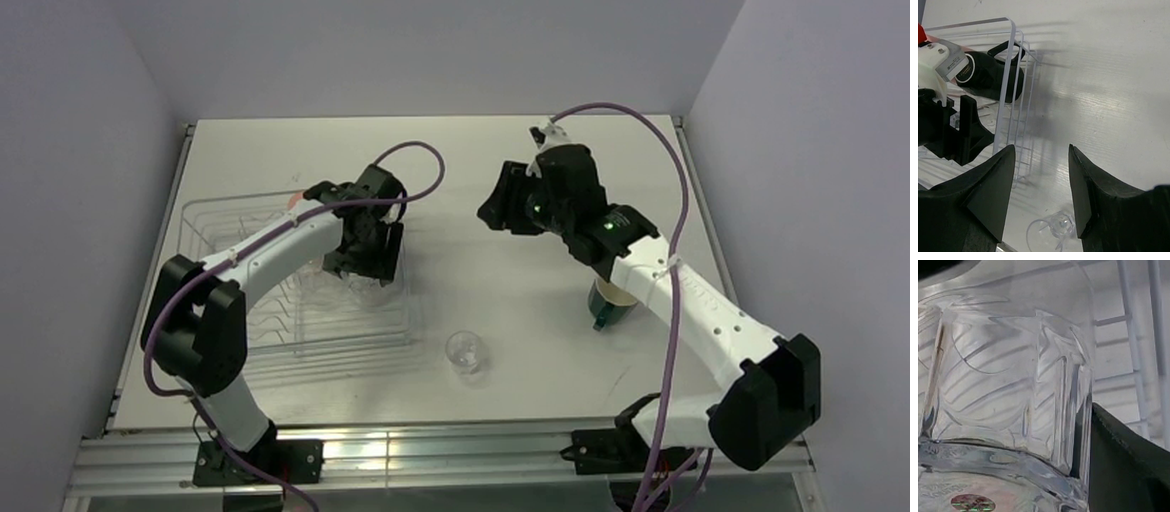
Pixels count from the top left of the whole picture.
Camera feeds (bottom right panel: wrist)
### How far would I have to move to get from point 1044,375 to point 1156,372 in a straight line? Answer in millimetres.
131 mm.

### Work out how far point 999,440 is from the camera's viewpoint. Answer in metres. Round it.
0.10 m.

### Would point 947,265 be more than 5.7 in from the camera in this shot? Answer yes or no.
No.

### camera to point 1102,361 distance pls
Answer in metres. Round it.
0.23 m.

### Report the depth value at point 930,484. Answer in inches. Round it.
4 in.

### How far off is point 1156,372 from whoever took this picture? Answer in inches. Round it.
9 in.

